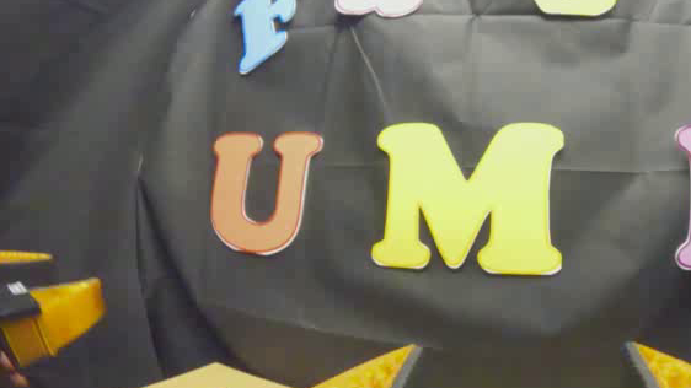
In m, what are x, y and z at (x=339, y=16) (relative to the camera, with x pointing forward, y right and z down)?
(0.858, -0.052, -0.463)

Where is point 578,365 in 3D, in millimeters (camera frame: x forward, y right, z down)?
(558, 384, 364)

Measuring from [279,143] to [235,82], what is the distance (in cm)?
24.7

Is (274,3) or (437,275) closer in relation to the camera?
(437,275)

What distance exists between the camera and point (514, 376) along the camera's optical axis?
0.608 m

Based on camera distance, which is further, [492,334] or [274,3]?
[274,3]

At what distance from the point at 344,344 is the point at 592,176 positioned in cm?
60.2

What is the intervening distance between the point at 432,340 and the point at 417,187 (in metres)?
0.326

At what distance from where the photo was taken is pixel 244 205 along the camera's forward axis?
2.806ft

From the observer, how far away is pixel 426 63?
760 mm

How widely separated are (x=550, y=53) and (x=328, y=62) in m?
0.475

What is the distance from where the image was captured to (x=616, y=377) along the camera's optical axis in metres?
0.526

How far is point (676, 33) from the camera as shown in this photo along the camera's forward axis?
1.836ft

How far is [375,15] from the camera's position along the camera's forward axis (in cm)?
82.8

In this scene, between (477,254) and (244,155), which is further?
(244,155)

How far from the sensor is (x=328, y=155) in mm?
805

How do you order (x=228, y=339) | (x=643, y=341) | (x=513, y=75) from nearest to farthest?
(x=643, y=341) → (x=513, y=75) → (x=228, y=339)

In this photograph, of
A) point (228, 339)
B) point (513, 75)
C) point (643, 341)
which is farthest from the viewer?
point (228, 339)

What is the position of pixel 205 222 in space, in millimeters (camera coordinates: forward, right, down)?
(884, -337, 72)

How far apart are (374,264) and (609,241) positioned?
0.435 meters

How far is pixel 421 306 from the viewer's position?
686 mm

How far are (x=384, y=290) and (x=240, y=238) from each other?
0.344 metres

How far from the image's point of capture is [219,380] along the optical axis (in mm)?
829
